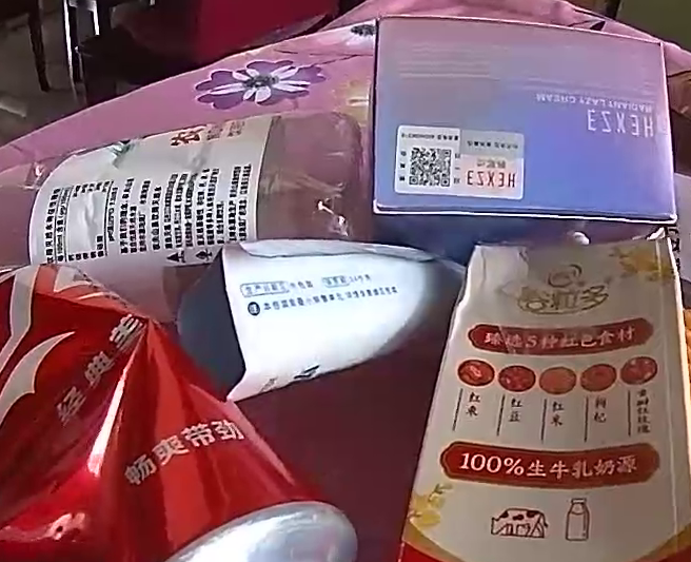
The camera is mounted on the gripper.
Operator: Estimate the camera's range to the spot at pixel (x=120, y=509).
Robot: 3.3 inches.
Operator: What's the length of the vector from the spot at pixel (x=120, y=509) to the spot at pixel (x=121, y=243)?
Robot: 3.7 inches.
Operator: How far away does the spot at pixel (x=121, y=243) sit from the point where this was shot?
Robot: 6.4 inches.
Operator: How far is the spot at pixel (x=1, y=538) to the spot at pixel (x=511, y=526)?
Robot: 3.4 inches.
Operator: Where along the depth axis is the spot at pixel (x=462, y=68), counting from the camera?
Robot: 6.0 inches.
